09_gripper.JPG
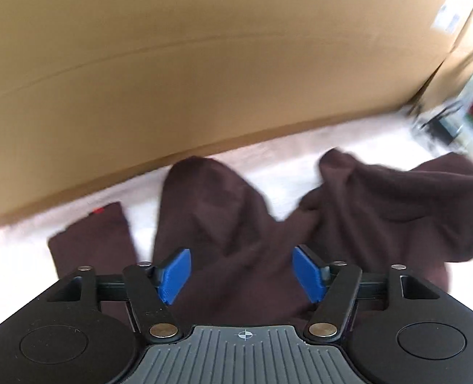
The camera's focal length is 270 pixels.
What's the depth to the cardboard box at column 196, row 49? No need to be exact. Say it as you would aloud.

one hundred fifty-two millimetres

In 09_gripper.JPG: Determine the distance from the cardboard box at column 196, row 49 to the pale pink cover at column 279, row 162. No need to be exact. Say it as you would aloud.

one hundred ninety-six millimetres

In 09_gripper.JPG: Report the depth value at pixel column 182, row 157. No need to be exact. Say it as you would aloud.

two hundred seventy-six millimetres

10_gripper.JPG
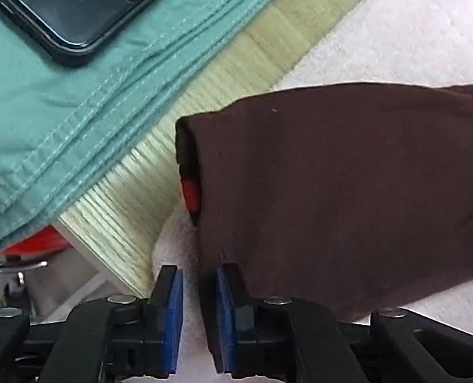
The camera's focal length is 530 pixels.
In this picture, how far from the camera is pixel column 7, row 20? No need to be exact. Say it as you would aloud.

one hundred seventy-five millimetres

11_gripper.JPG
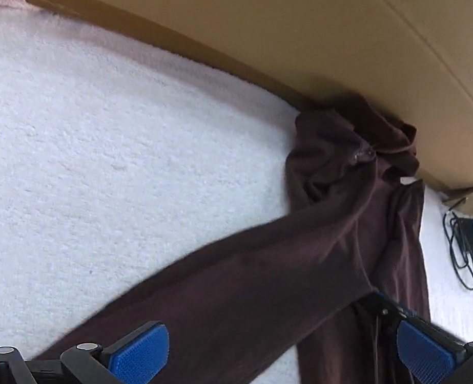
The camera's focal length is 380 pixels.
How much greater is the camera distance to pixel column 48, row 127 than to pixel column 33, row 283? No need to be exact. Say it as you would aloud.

thirty-seven millimetres

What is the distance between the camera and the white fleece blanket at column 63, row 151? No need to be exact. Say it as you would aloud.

two hundred forty-five millimetres

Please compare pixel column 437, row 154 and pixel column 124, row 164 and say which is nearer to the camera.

pixel column 124, row 164

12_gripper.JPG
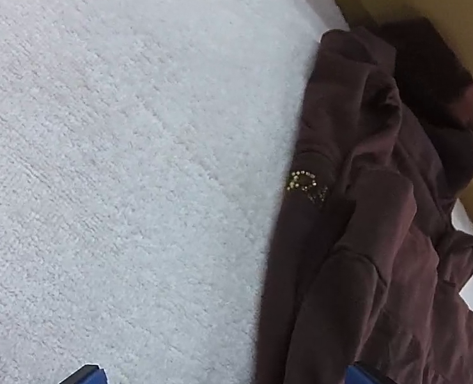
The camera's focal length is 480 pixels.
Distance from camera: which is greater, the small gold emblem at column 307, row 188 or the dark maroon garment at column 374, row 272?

the small gold emblem

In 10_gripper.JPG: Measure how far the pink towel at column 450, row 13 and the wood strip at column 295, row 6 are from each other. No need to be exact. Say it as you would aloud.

one hundred twenty millimetres

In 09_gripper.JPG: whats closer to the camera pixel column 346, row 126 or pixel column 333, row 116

pixel column 333, row 116

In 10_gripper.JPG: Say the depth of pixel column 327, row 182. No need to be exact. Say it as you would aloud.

two hundred eighteen millimetres

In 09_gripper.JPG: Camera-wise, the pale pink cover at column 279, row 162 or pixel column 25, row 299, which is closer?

pixel column 25, row 299

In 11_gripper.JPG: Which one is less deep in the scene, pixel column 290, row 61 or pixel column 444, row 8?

pixel column 444, row 8

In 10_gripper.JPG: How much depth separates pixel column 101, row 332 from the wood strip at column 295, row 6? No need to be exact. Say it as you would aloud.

one hundred sixty-four millimetres

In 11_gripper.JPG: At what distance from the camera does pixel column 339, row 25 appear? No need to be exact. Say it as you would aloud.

two hundred eighty-three millimetres

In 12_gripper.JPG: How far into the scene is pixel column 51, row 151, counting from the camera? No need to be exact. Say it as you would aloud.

one hundred seventy-four millimetres

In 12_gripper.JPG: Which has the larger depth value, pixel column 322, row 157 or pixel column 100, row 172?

pixel column 322, row 157

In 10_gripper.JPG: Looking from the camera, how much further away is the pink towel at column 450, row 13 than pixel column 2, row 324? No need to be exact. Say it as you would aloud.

two hundred fifteen millimetres

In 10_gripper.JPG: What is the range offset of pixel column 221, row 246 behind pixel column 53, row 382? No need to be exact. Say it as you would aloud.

one hundred ten millimetres

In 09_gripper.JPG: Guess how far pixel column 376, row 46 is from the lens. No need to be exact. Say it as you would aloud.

two hundred ten millimetres

